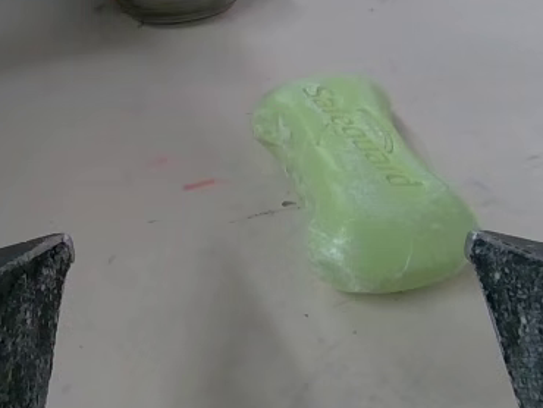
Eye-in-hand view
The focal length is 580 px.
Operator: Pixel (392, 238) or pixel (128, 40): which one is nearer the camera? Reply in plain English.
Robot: Pixel (392, 238).
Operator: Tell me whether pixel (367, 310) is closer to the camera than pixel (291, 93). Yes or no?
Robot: Yes
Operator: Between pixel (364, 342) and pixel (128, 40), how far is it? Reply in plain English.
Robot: That's roughly 18.6 cm.
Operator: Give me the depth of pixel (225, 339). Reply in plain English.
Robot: The depth is 14.7 cm.
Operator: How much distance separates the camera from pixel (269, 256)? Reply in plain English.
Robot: Depth: 16.9 cm.
